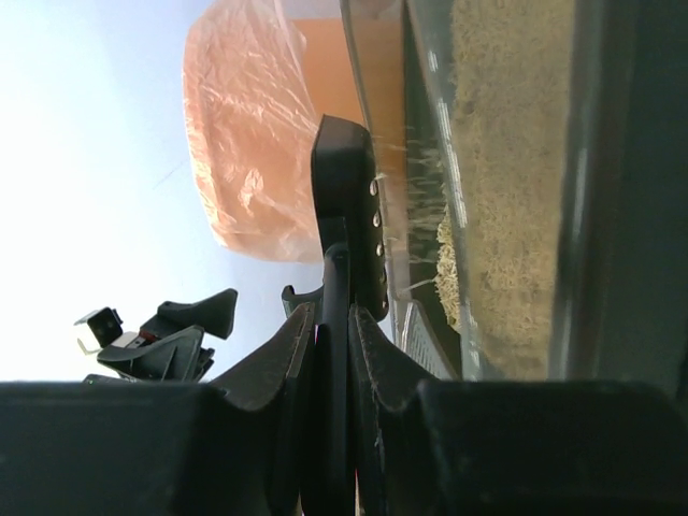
camera depth of pixel (641, 20) ... 10.7cm.
pixel (350, 173) distance from lens ... 17.4cm.
depth reading for pixel (630, 282) ... 13.3cm.
